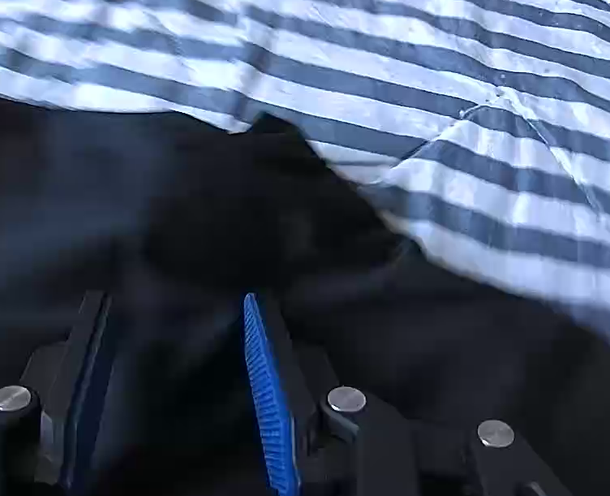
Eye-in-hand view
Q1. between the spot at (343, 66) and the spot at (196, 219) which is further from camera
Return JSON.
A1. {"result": "spot at (343, 66)"}

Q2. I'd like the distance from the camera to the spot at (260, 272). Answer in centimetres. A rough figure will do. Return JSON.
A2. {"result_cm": 15}

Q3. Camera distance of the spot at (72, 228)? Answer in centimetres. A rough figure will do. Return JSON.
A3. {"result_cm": 15}

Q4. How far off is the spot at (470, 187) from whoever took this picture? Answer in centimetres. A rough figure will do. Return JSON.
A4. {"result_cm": 18}

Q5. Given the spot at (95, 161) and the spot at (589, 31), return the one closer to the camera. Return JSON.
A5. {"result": "spot at (95, 161)"}

